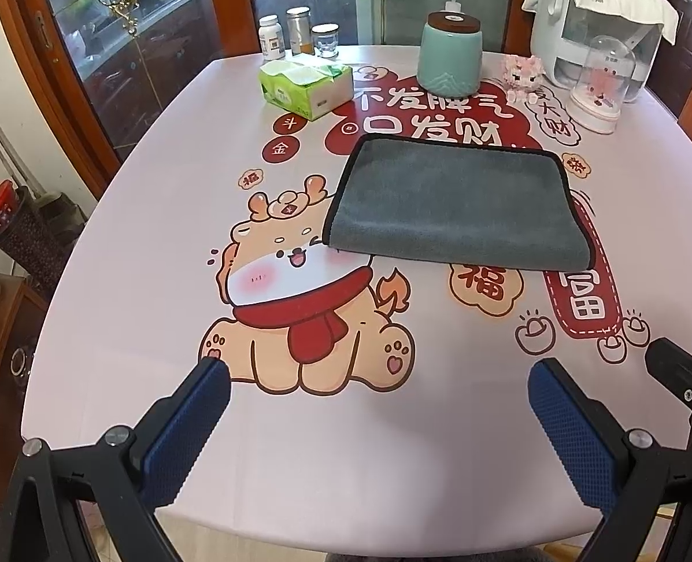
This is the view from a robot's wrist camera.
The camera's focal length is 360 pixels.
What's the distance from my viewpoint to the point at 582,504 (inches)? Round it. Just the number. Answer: 9
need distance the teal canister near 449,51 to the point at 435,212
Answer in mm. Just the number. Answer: 298
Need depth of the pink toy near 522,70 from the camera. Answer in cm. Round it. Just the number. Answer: 48
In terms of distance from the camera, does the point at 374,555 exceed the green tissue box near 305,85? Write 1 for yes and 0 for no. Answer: 0
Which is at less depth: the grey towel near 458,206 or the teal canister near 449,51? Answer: grey towel
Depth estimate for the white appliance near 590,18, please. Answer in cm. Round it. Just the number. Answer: 40
